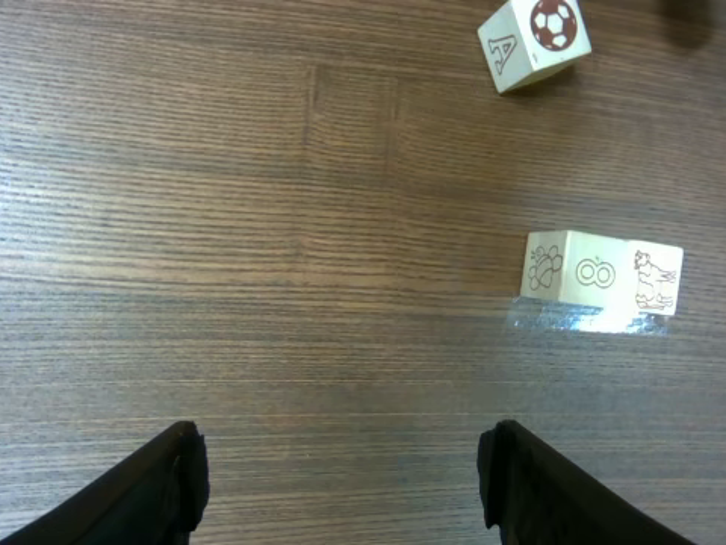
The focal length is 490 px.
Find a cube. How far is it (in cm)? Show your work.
Position in the image: (599, 271)
Edge pixels: (526, 260), (678, 283)
Apparent size = sqrt((678 - 526)**2 + (283 - 260)**2) = 154 px
Physical size ~ 6.5 cm
Depth = focal length * physical size / apparent size = 490 * 6.5 / 154 = 20.7 cm
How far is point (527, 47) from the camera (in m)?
0.194
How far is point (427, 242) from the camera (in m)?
0.219
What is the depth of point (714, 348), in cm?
25.6
